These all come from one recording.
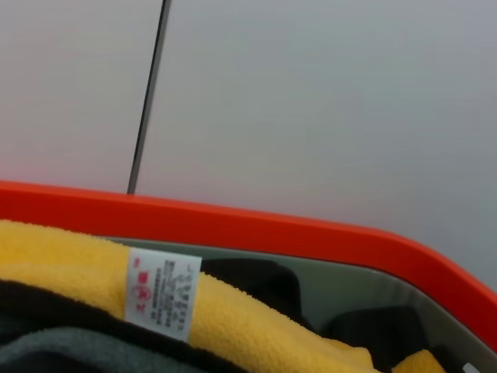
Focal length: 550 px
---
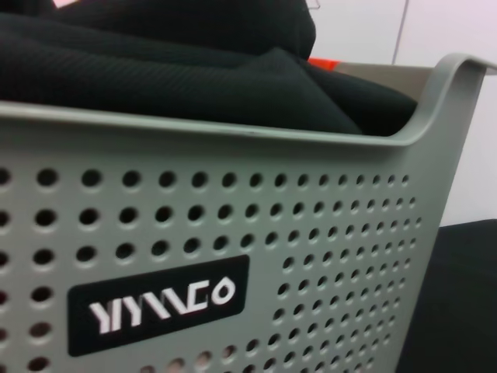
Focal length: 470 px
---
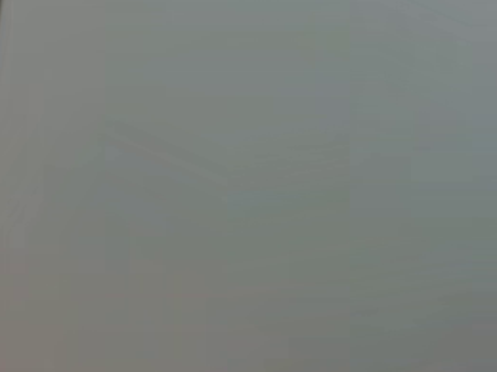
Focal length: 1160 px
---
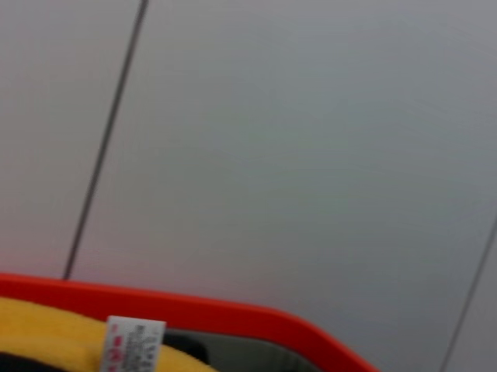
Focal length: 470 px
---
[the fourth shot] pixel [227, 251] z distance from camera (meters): 0.358
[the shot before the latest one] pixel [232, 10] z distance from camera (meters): 0.312
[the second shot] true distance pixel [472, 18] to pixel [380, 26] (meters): 0.114
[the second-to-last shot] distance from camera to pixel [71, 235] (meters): 0.314
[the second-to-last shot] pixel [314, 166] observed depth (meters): 0.333
